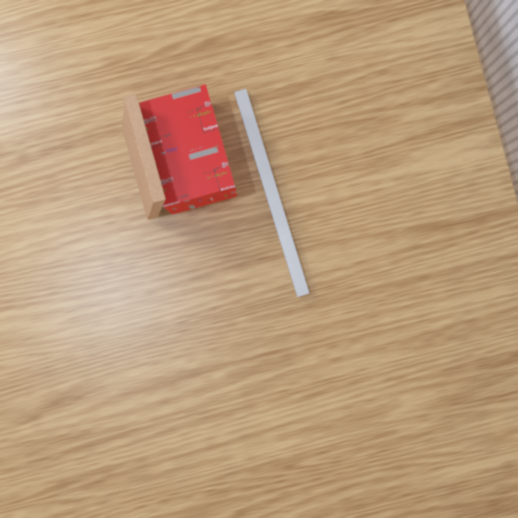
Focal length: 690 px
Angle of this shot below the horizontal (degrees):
87°
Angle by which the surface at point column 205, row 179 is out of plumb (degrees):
90°
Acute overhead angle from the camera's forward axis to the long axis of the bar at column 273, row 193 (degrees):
17°
